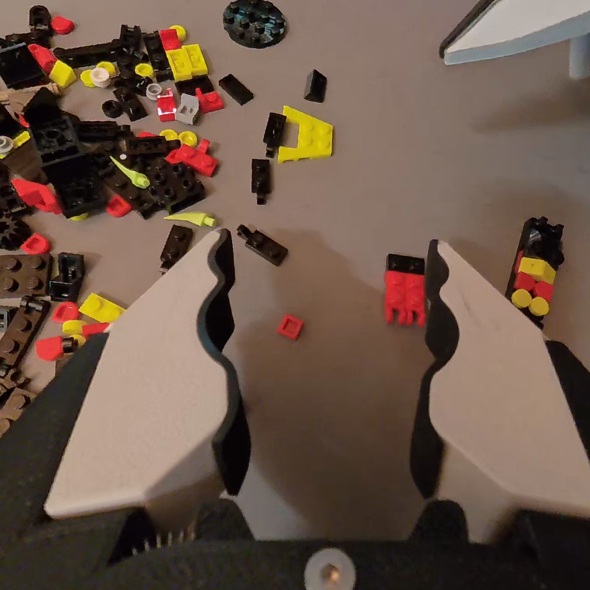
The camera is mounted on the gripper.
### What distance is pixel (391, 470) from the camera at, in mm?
159 millimetres.

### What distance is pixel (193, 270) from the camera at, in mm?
115 millimetres.

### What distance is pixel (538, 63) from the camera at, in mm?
236 millimetres.

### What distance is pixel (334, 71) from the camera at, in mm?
221 millimetres.

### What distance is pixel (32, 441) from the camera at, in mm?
75 millimetres.

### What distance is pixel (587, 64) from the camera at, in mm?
137 millimetres.

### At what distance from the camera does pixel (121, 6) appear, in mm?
Approximately 222 millimetres.

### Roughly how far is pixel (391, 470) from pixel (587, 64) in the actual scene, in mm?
It's about 159 millimetres.

